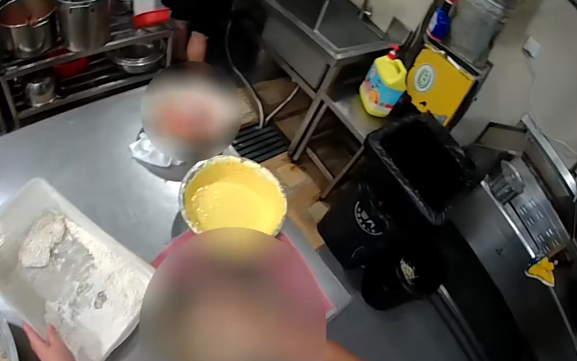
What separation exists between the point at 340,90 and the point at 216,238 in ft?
4.130

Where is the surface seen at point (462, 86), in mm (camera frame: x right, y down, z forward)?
(827, -397, 1340)

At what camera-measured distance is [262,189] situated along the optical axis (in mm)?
798

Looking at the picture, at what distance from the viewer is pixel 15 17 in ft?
3.580

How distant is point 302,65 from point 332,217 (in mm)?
785

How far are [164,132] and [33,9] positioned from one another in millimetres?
1314

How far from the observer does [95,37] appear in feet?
4.514

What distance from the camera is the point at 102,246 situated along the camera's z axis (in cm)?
61.6

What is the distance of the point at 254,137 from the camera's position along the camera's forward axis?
2015 mm

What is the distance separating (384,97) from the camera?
1459 mm

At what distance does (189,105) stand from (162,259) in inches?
15.70

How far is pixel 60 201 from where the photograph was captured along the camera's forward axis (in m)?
0.565

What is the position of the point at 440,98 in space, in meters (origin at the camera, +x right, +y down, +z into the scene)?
(0.746, -0.363, 1.438)

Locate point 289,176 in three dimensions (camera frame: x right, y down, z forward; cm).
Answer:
(0.5, -2.2, 195.7)

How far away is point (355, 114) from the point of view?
62.28 inches

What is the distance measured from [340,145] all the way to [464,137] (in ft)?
2.778

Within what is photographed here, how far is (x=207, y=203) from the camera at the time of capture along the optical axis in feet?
2.548

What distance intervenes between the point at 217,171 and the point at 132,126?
0.275 metres
